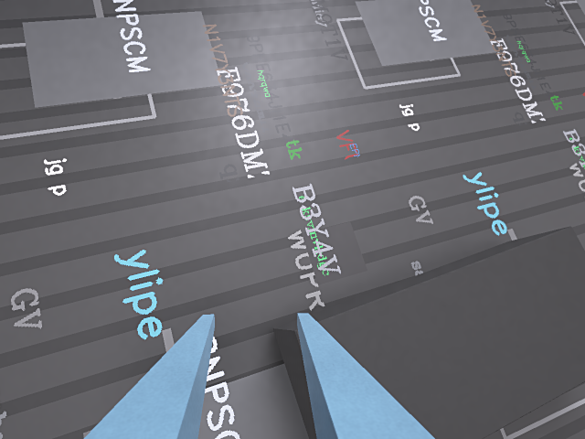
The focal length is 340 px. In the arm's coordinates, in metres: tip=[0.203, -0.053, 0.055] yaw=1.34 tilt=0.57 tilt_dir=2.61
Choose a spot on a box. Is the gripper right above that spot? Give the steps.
Box: pixel (477, 336)
Where the gripper would land: (229, 319)
Error right in the image ~ 0.124 m
Error up in the image ~ -0.010 m
Image right, in the arm's axes = (cos(yaw), sin(yaw)) = (cos(1.34), sin(1.34)) = (0.229, 0.973)
Image up, in the arm's axes = (-sin(yaw), cos(yaw)) = (-0.973, 0.229)
Move = error right * image right + error up * image up = 0.124 * (0.229, 0.973) + (-0.010) * (-0.973, 0.229) = (0.038, 0.118) m
Goal = tip + move = (0.203, -0.053) + (0.038, 0.118) = (0.241, 0.065) m
Length of the move = sqrt(0.038**2 + 0.118**2) = 0.124 m
Lined up (within 0.02 m)? 0.124 >= 0.02, so no
